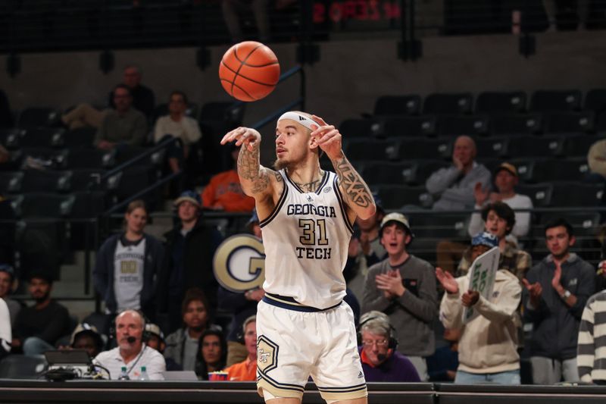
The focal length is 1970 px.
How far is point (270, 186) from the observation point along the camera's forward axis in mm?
10516

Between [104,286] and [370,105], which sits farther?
[370,105]

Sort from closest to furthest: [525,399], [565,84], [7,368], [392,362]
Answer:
[525,399], [392,362], [7,368], [565,84]

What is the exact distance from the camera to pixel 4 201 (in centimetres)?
2222

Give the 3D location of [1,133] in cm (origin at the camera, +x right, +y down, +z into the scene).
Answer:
(-413, -95, 2712)

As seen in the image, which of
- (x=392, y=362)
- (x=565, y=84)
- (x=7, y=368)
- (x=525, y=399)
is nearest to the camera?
(x=525, y=399)

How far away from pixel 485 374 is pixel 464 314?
0.50m

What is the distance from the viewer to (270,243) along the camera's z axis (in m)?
10.6

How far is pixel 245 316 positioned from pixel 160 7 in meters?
12.6

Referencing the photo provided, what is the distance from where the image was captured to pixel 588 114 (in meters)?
23.0

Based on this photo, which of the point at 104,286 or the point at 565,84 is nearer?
the point at 104,286

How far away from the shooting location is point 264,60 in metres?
11.5

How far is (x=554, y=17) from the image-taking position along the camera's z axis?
2614 cm

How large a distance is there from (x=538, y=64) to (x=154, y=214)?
7636 millimetres

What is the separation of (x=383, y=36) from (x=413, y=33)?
1253 mm

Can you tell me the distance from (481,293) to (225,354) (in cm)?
276

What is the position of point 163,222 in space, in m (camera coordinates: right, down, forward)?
(-1.66, 0.24, 23.54)

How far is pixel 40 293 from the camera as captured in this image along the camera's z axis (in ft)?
62.6

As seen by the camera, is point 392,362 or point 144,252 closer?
point 392,362

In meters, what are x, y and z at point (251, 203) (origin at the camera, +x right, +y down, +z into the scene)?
(-0.55, 0.02, 21.00)

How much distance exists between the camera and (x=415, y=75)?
1058 inches

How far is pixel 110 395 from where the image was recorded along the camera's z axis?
12.8 meters

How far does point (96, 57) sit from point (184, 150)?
5.79 meters
